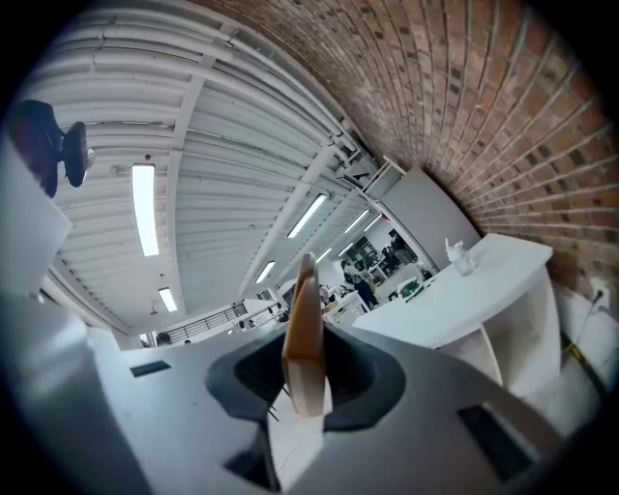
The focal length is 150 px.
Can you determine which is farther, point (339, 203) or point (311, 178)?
point (339, 203)

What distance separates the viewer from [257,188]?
2.117 metres

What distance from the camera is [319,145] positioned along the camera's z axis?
2.076 m

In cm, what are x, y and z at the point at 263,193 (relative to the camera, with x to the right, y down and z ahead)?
(-78.2, -92.1, 229.0)

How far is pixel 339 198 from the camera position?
3913 mm

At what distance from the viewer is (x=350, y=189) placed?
385.5 cm

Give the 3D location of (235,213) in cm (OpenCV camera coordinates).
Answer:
(-125.1, -59.8, 224.8)

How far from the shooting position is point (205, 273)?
295.2cm

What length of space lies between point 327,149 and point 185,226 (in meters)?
2.509

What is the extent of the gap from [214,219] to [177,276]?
1.336 m

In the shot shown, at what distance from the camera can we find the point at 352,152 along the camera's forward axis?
212.2 centimetres

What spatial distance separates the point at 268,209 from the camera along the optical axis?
2672 millimetres

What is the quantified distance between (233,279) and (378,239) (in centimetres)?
498.8

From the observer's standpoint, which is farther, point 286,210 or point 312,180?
point 286,210

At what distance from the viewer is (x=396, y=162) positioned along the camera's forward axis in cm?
161.2

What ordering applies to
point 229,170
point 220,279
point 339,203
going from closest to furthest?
point 229,170, point 220,279, point 339,203

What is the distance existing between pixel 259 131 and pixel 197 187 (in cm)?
102.6
